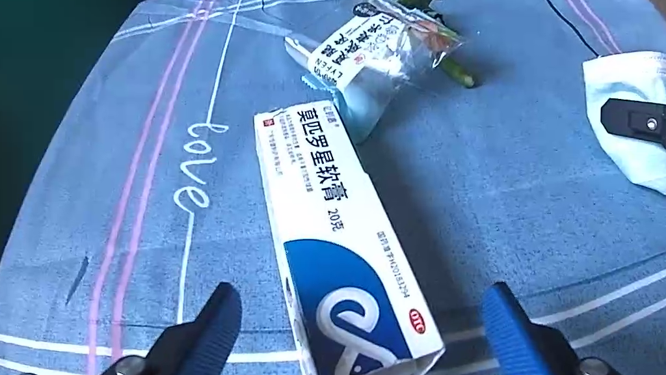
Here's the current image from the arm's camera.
gripper aperture needed for the blue logo at [352, 329]? Report lengths in cm.
Answer:
2.7
